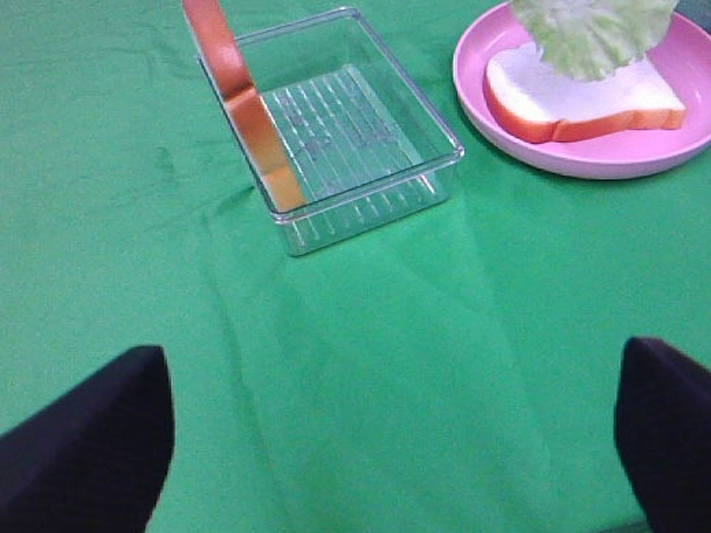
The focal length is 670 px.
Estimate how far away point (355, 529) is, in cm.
33.6
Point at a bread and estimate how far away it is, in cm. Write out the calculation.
Position in the image: (539, 104)
Opposite edges: (485, 95), (669, 86)
Size in pixels = √((669 − 485)² + (95 − 86)²) = 184 px
Physical size ≈ 13.6 cm
Distance from the camera = focal length × physical size / size in pixels = 670 × 13.6 / 184 = 49.5 cm
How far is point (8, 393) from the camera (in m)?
0.388
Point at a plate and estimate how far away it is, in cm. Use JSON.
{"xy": [691, 62], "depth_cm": 54.0}
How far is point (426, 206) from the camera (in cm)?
46.9
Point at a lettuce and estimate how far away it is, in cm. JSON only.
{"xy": [596, 4], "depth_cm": 42.7}
